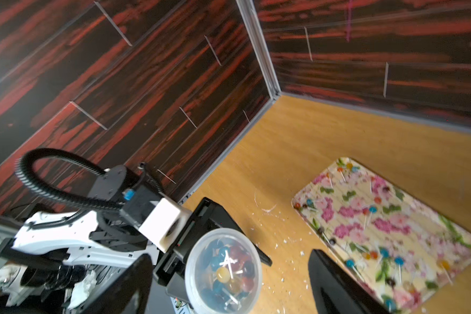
lateral correction for the translucent lid: Left by 0.4cm.
fingertips to the translucent lid along approach axis: 2.4cm.
